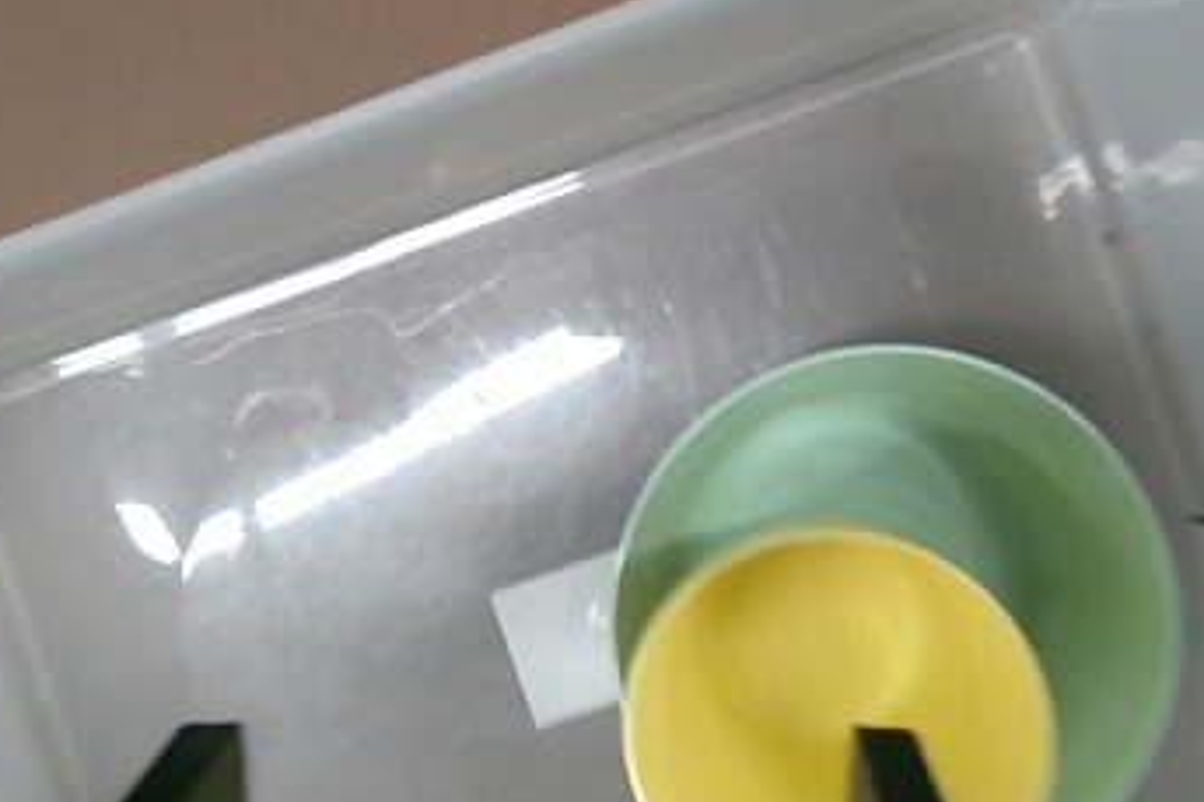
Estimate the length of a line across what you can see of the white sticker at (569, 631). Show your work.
Physical size ≈ 3.7 cm
Opposite edges: (550, 571), (596, 711)
Size in pixels = √((596 − 550)² + (711 − 571)²) = 147 px
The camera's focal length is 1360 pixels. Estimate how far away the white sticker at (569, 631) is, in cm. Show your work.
Depth = focal length × physical size / size in pixels = 1360 × 3.7 / 147 = 34.2 cm
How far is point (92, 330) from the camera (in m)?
0.33
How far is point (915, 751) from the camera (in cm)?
14.7
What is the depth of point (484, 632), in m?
0.34
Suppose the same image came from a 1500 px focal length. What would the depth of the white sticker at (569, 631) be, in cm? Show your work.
Depth = focal length × physical size / size in pixels = 1500 × 3.7 / 147 = 37.8 cm
